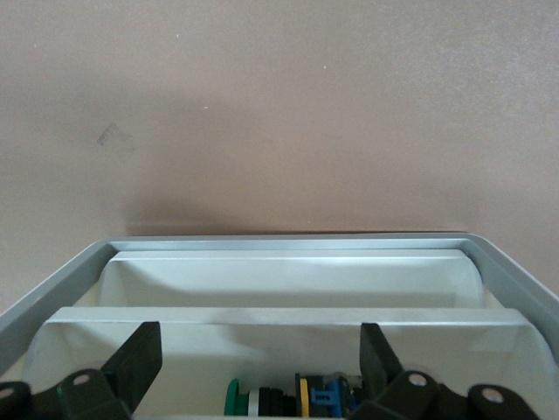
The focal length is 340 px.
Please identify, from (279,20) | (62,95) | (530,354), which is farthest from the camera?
(62,95)

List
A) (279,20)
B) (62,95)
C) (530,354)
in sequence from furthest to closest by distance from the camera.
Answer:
(62,95) → (279,20) → (530,354)

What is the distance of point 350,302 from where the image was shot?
0.807 feet

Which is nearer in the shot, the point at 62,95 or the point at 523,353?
the point at 523,353

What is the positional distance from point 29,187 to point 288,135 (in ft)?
0.665

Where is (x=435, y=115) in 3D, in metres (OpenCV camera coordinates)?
(0.098, -0.063, 0.216)

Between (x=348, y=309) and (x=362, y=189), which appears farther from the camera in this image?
(x=362, y=189)

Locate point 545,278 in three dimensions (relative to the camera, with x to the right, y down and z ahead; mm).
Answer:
(199, 49, 254)

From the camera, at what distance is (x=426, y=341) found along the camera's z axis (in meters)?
0.172

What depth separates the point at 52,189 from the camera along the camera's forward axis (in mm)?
255

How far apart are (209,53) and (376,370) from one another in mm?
199

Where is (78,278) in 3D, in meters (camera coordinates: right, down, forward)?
(-0.128, 0.041, 0.210)

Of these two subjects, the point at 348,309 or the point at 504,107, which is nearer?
the point at 348,309

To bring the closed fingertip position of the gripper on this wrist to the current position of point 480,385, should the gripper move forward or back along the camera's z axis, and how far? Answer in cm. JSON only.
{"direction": "back", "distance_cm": 6.2}

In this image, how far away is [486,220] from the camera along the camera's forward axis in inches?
9.45

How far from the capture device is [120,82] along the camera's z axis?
223 mm

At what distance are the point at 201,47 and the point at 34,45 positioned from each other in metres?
0.110

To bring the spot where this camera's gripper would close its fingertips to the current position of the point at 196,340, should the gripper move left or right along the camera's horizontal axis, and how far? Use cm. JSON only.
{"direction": "left", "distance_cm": 3.5}

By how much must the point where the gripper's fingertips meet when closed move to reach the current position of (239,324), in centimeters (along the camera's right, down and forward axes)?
(-1.1, -0.6, 0.7)

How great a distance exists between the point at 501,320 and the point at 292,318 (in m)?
0.103

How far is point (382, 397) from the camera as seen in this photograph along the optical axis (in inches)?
3.61

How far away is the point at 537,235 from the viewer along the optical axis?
242 millimetres

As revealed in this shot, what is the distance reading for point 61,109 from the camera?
23.2 cm

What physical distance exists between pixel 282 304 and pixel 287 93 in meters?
0.149

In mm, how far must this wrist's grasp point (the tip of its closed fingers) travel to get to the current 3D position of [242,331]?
15

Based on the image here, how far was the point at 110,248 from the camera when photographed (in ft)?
0.803

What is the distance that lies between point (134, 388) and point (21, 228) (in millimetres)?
221
